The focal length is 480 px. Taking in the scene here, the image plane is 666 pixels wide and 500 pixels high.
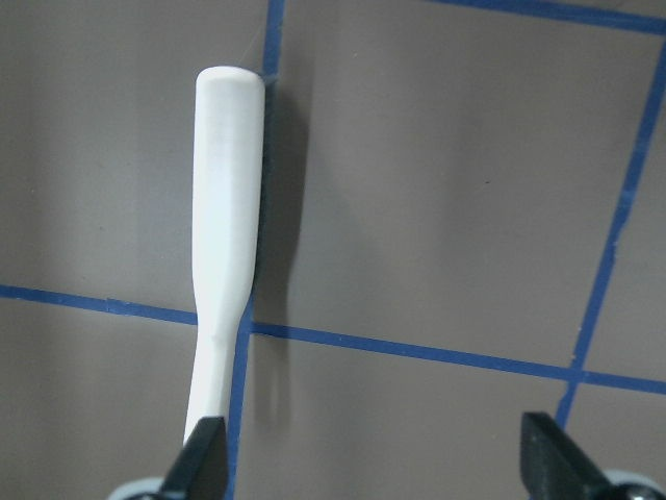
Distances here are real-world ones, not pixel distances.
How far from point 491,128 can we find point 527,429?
0.189 metres

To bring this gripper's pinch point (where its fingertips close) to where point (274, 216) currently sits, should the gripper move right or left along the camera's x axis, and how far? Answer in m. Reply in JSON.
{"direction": "left", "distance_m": 0.051}

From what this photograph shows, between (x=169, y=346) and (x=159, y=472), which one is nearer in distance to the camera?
(x=169, y=346)

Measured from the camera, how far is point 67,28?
27.5 cm

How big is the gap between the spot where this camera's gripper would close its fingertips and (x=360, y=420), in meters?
0.181

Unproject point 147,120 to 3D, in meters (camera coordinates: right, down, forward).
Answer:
(-0.114, -0.075, 0.286)

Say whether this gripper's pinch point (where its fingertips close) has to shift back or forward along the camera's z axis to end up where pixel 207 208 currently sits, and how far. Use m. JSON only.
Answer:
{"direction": "forward", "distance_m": 0.110}

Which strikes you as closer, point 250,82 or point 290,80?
point 250,82

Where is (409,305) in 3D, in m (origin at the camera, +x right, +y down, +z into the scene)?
(0.045, 0.038, 0.309)

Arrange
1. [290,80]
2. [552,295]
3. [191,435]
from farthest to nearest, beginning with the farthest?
[552,295]
[290,80]
[191,435]

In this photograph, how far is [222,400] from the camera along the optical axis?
294 mm

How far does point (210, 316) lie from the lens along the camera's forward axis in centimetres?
28.5

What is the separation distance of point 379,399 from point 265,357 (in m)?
0.082

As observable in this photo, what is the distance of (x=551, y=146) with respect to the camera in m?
0.282

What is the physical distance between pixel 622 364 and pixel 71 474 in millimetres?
394

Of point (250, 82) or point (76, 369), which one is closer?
point (250, 82)

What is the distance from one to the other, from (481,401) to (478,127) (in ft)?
0.589

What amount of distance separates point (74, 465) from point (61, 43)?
28.8 centimetres

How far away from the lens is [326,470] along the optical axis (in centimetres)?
34.1

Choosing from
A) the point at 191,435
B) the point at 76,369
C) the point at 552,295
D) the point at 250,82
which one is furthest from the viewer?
the point at 76,369

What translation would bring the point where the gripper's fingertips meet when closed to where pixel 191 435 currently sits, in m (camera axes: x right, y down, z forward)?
(-0.051, -0.008, -0.028)

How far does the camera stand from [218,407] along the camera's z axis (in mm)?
293

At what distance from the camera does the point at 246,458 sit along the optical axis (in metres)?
0.342

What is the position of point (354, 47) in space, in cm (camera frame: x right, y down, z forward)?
(0.9, -11.2, 27.1)

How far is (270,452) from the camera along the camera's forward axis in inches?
13.39

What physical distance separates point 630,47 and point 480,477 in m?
0.290

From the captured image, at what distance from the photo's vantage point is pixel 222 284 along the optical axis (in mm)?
279
